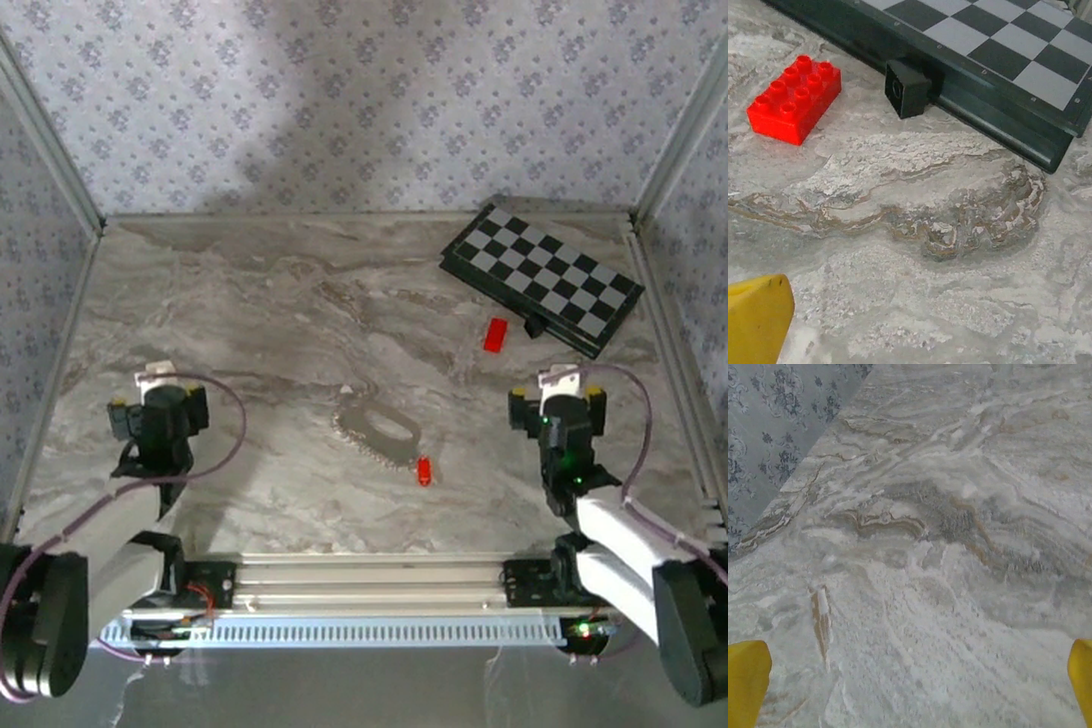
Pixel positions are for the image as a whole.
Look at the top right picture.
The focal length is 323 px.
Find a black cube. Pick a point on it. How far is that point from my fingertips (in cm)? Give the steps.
Where the fingertips would meet: at (951, 288), depth ≈ 9.3 cm
Black cube: at (906, 86), depth ≈ 21.8 cm
Forward = object depth − fingertip depth = 21.8 − 9.3 = 12.5 cm
Right of the fingertips ≈ -2.9 cm
Down from the fingertips ≈ -9.0 cm
Straight-line distance = √(forward² + right² + down²) = √(12.5² + (-2.9)² + (-9.0)²) = 15.7 cm
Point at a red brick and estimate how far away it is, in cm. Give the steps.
Position in the image: (794, 99)
Edge pixels: (767, 136), (822, 62)
Size in the image = √((822 − 767)² + (136 − 62)²) = 92 px
True size ≈ 6.3 cm
Depth = focal length × true size / size in the image = 323 × 6.3 / 92 = 22.1 cm
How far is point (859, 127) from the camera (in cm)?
22.5
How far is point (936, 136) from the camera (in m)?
0.236
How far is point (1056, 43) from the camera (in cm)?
28.1
